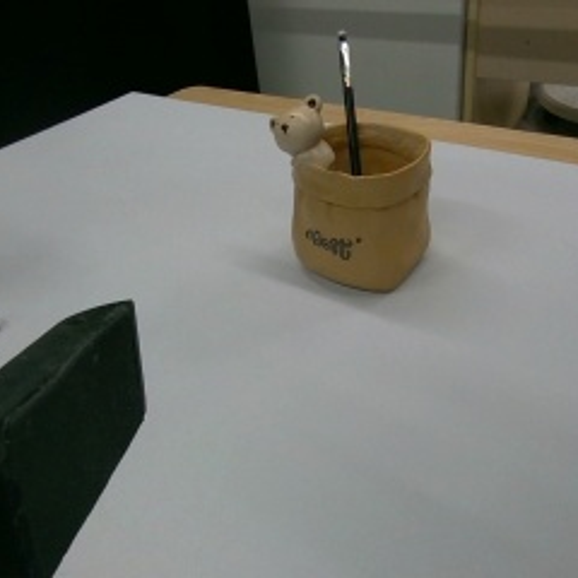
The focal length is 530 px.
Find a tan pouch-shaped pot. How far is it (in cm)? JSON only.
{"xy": [360, 222], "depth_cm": 28.0}
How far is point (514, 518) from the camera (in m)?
0.197
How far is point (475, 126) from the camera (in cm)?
53.3
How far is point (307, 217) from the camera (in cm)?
30.1
